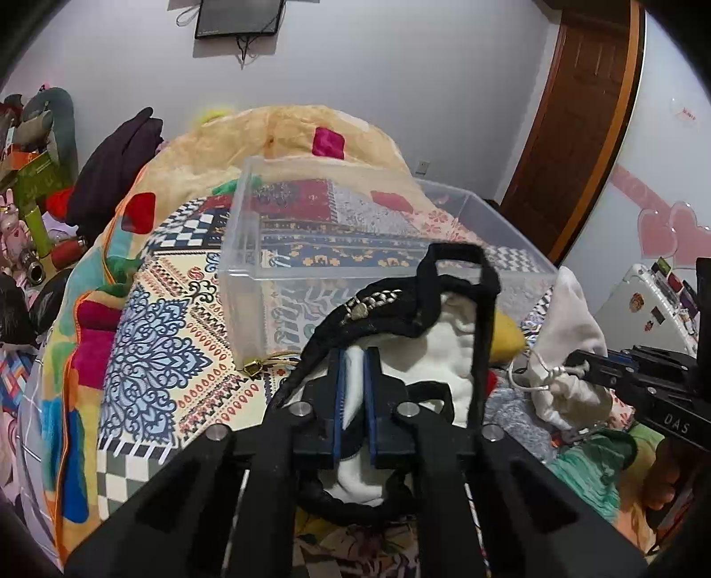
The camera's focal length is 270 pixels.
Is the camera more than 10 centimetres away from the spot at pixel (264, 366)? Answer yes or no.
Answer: yes
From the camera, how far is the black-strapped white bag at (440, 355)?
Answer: 11.9 centimetres
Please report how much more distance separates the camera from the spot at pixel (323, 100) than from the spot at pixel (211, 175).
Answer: 70.1 centimetres
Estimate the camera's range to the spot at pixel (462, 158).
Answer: 171.6 centimetres
